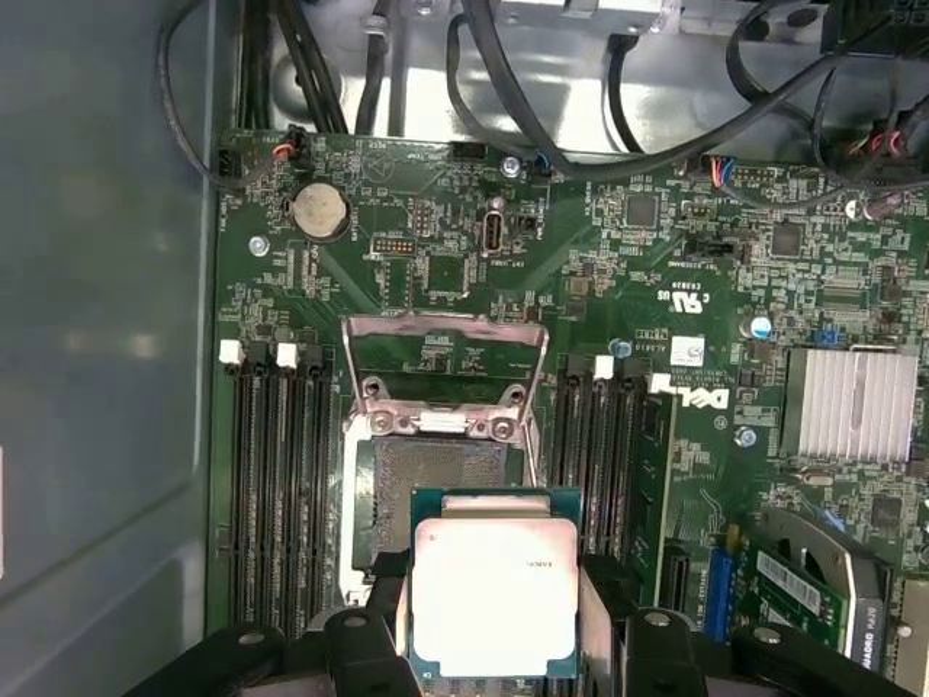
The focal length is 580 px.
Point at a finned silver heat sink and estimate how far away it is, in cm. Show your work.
Position in the image: (849, 404)
Endpoints: (801, 400), (913, 410)
Span in the image = sqrt((913 - 801)^2 + (410 - 400)^2) = 112 px
True span ≈ 4.3 cm
Depth = focal length * true span / span in the image = 580 * 4.3 / 112 = 22.3 cm
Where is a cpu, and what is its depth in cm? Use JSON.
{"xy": [494, 598], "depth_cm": 14.3}
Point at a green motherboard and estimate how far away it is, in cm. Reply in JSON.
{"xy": [436, 247], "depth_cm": 22.3}
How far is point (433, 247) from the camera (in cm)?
22.3
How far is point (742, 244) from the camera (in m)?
0.224
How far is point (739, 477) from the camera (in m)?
0.230
